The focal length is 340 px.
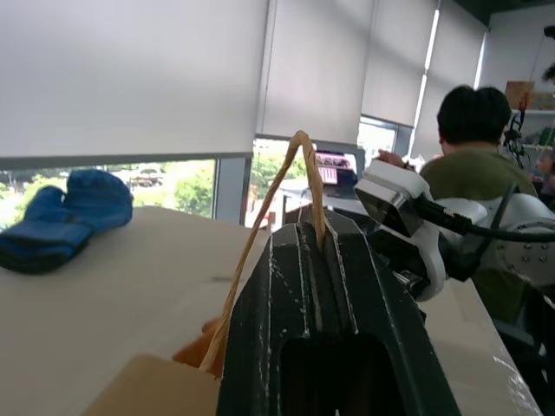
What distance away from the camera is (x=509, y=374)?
1.163 ft

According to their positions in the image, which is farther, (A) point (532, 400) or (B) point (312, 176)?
(A) point (532, 400)

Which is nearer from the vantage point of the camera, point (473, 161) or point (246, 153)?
point (473, 161)

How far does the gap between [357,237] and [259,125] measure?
4.556 ft

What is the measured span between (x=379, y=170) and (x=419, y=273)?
9.6cm

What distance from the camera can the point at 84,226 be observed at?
56.2 cm

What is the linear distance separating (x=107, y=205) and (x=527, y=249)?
678 millimetres

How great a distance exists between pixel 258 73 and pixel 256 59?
50mm

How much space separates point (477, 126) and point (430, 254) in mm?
864

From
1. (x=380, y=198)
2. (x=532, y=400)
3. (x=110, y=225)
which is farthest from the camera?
(x=110, y=225)

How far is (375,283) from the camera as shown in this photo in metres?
0.063

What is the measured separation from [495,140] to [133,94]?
1.011m

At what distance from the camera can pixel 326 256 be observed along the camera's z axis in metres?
0.071

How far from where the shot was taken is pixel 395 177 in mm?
228

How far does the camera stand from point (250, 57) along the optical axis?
49.03 inches

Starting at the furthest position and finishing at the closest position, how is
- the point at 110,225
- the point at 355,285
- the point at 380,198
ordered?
the point at 110,225 > the point at 380,198 > the point at 355,285

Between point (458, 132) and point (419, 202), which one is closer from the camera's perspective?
point (419, 202)

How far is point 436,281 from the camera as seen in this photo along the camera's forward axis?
0.273 meters

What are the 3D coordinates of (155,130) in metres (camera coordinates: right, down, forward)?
(-0.355, -0.230, 0.993)

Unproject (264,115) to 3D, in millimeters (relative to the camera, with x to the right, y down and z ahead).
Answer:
(-58, -386, 1415)

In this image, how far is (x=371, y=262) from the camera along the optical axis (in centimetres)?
6.7

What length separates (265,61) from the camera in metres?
1.350

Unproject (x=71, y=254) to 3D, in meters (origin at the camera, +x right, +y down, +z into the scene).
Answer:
(-0.310, 0.068, 0.510)
